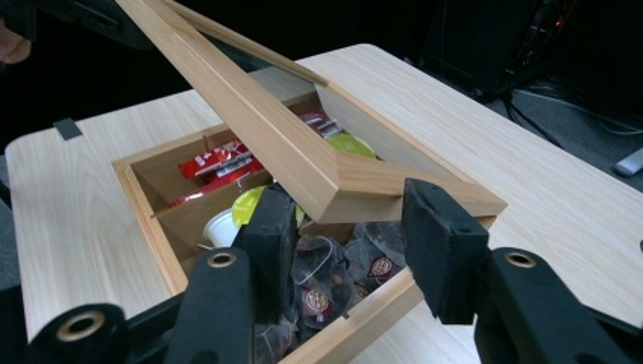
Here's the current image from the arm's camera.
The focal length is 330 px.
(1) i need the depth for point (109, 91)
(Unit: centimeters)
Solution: It's 75.5 cm away.
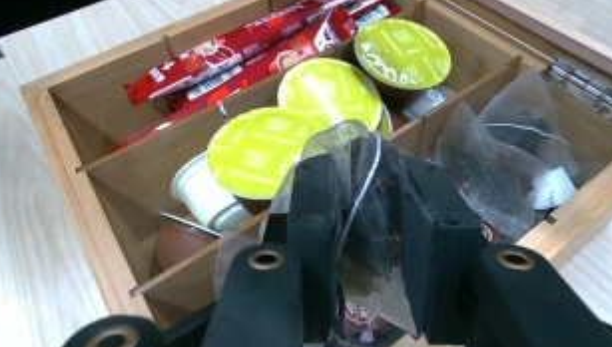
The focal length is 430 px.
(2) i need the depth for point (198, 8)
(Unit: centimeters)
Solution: It's 40.4 cm away.
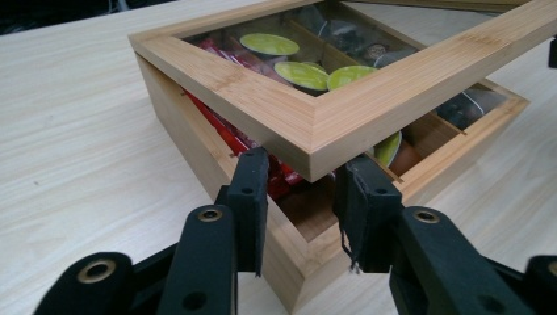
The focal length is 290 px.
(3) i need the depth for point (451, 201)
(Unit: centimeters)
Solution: It's 24.4 cm away.
